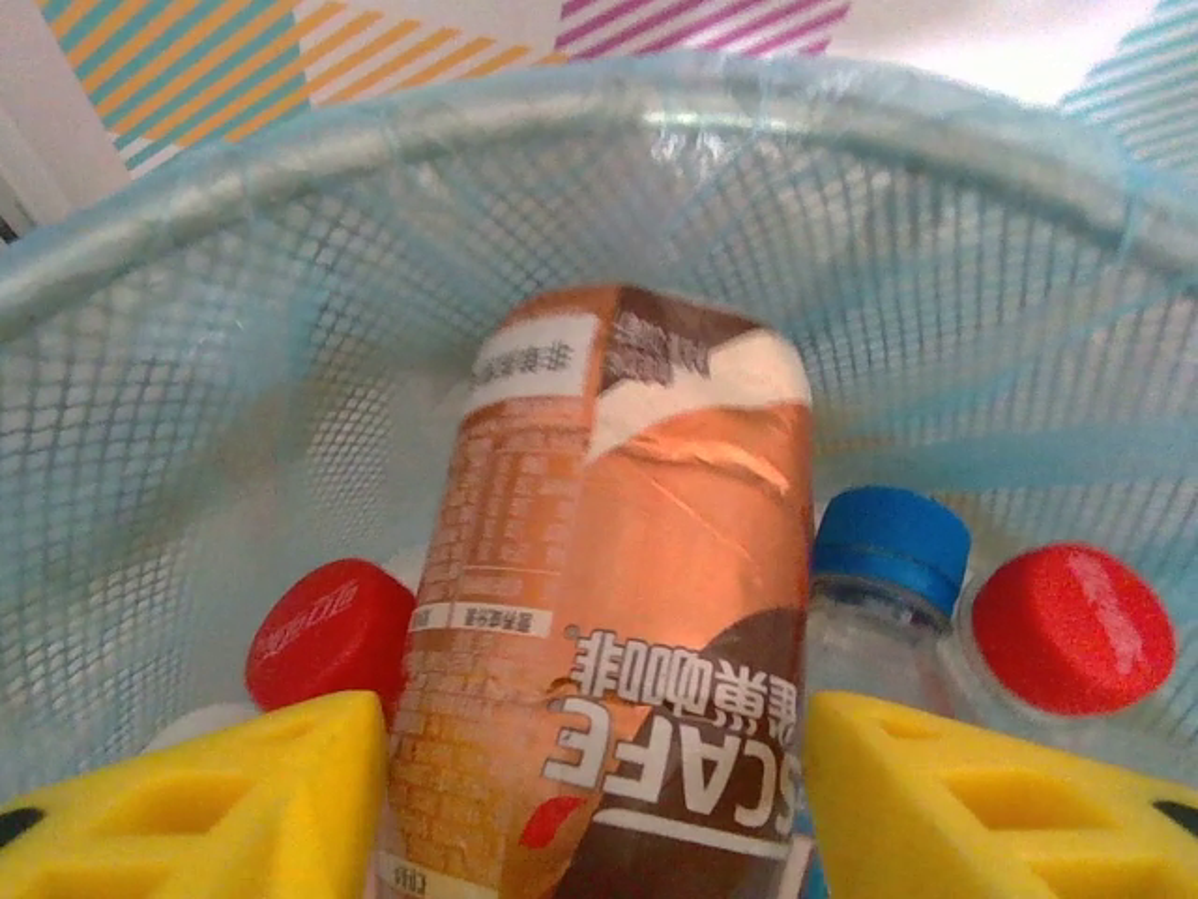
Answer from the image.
Prompt: Grasp planning: width of the red cap near x=1075, y=635? No need to be exact. Don't use digits.
Response: Thirty-one millimetres.

Prompt: Guess how far the red cap near x=1075, y=635 is from the lens. No need to be exact. Don't use digits.
Response: One hundred twenty-nine millimetres.

Prompt: Estimate, in the real 3D scene, the distance from the blue cap near x=891, y=534 to the red cap near x=1075, y=635. No need to be exact. Don't use digits.
Response: Thirty-five millimetres.

